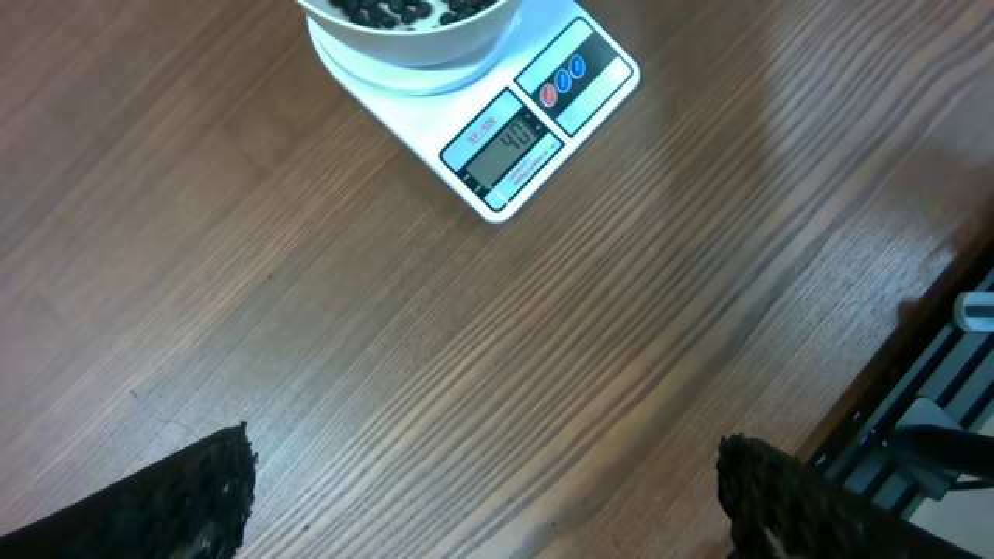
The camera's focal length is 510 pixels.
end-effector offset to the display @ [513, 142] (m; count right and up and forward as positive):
(0.009, 0.009, 0.264)
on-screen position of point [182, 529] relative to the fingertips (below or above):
below
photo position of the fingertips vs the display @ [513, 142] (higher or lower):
lower
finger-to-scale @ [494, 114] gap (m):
0.273
